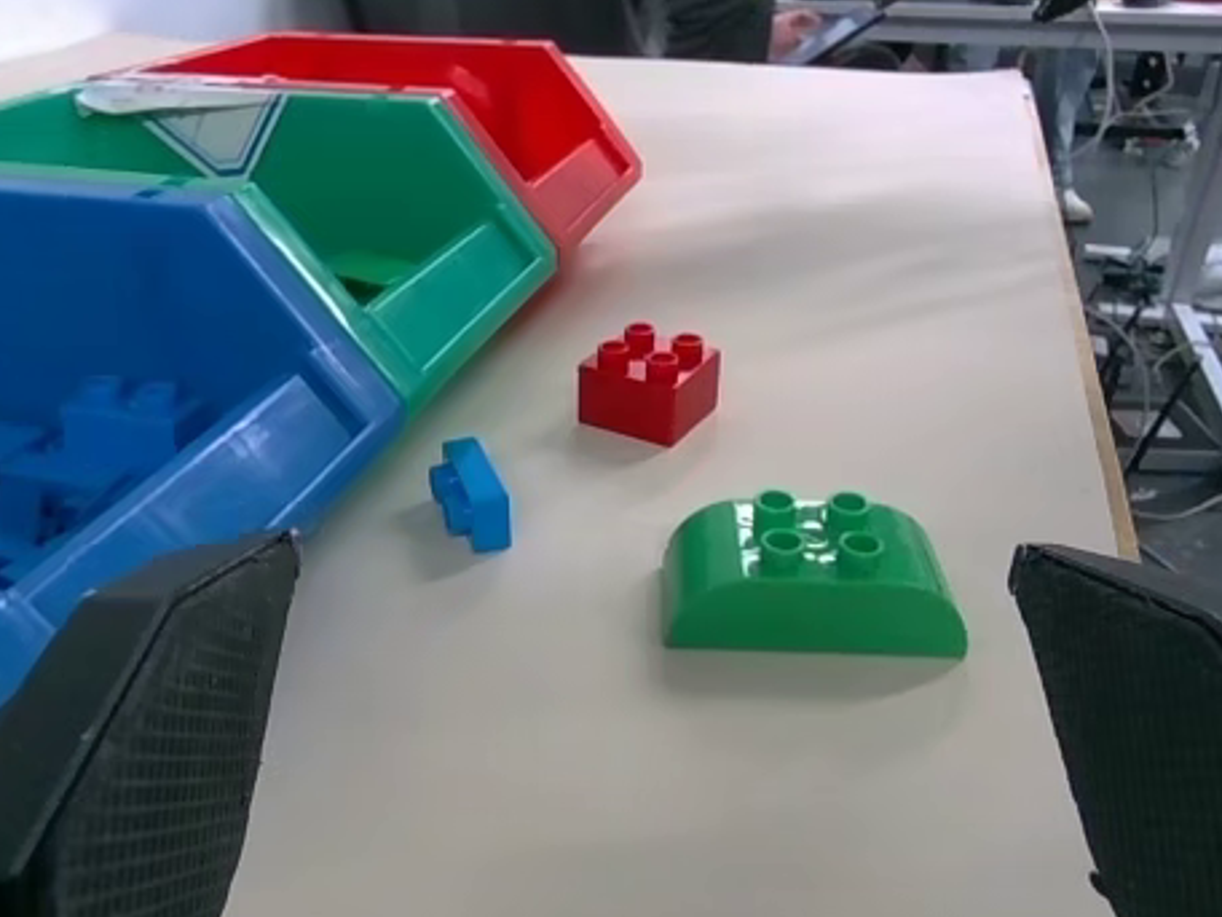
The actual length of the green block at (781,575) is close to 6 cm.
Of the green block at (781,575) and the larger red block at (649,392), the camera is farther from the larger red block.
